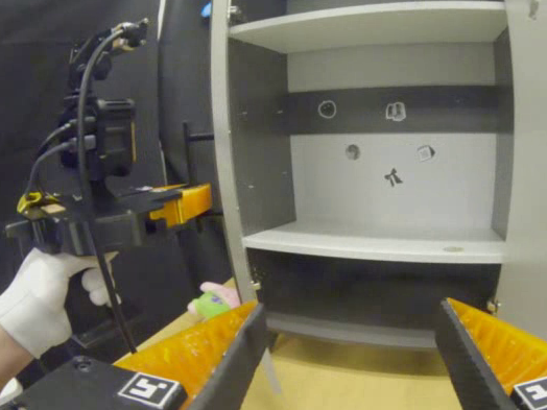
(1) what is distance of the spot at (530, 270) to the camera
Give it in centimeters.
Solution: 29.9 cm
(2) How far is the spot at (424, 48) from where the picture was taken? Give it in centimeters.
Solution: 62.6 cm
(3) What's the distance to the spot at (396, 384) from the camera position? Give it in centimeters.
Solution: 62.0 cm
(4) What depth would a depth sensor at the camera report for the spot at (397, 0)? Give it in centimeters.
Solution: 60.7 cm
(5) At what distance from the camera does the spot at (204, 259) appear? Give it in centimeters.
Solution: 128.9 cm
